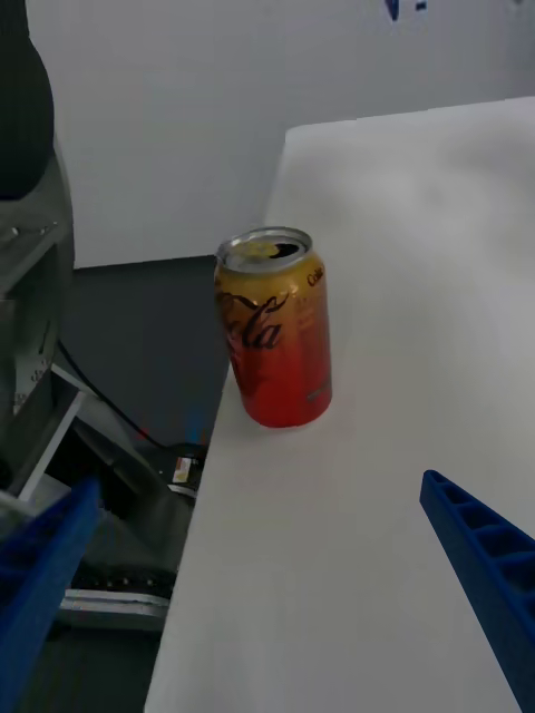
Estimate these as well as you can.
Is the surface at (497, 314) more than 20 centimetres from where the picture was taken? Return a boolean. Answer: True
Is the surface at (90, 274) more than 100 centimetres from where the picture was taken? Return a boolean. Answer: True
Is the surface at (311, 431) more than 20 centimetres from where the picture was taken? Return a boolean. Answer: True
